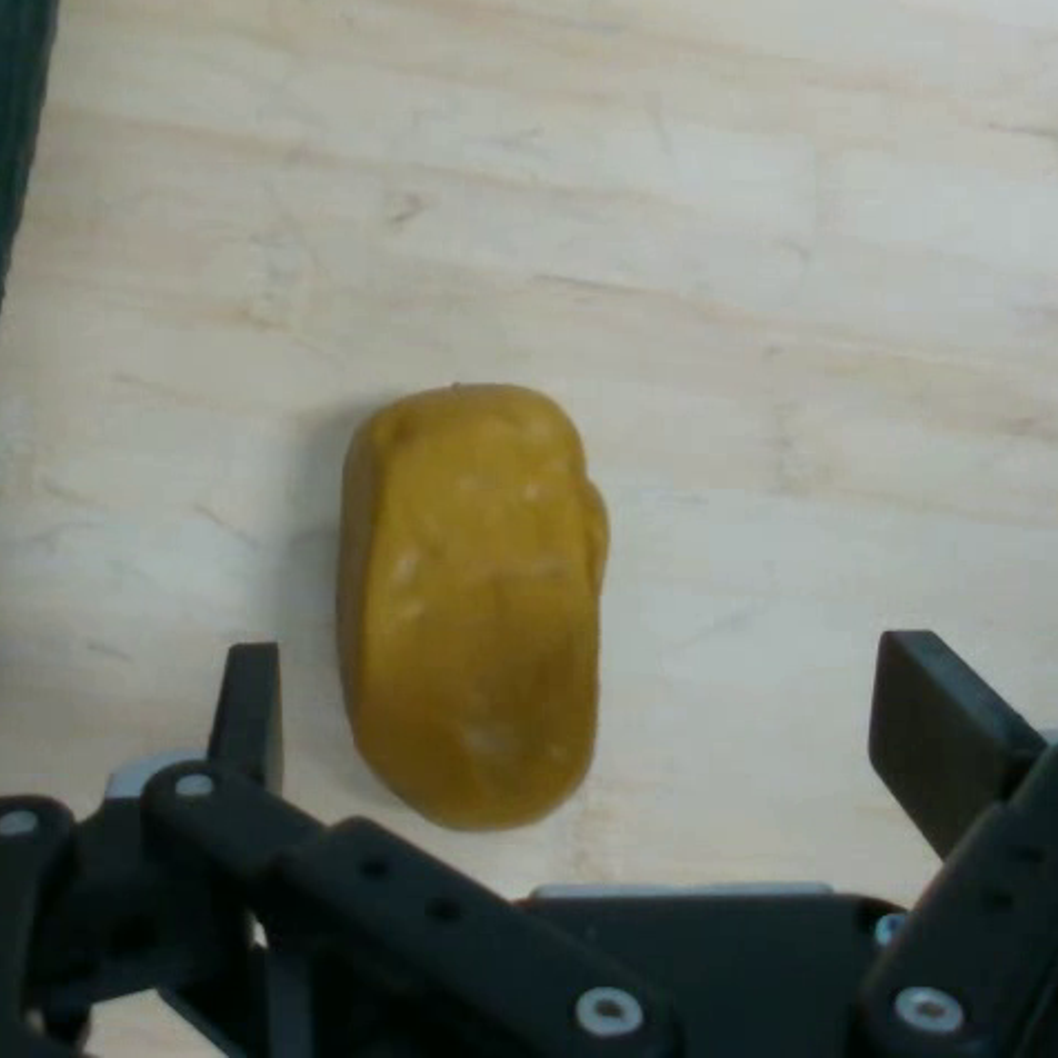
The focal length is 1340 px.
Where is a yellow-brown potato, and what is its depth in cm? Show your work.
Pixel: (474, 541)
Opposite edges: (461, 828), (481, 386)
Span in the image = √((481 − 461)² + (828 − 386)²) = 442 px
Actual span ≈ 9.1 cm
Distance = focal length × actual span ÷ span in the image = 1340 × 9.1 ÷ 442 = 27.6 cm
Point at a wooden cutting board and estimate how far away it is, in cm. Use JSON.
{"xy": [745, 223], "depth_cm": 34.8}
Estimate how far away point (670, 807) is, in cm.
30.9
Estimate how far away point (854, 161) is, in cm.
35.8
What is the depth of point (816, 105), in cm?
36.0
